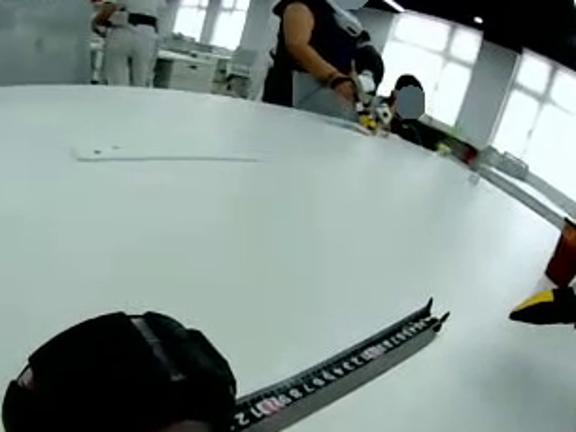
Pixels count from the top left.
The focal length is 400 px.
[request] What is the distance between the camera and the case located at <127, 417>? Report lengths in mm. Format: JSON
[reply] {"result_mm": 92}
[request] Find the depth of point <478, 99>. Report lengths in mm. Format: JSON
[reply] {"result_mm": 5278}
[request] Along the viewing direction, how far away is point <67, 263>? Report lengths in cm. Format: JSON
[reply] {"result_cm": 26.3}
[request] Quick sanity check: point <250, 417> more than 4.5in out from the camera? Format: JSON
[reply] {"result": true}
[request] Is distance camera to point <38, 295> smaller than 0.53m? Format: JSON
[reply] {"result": true}
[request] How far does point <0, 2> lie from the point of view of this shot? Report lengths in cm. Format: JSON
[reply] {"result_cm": 77.2}
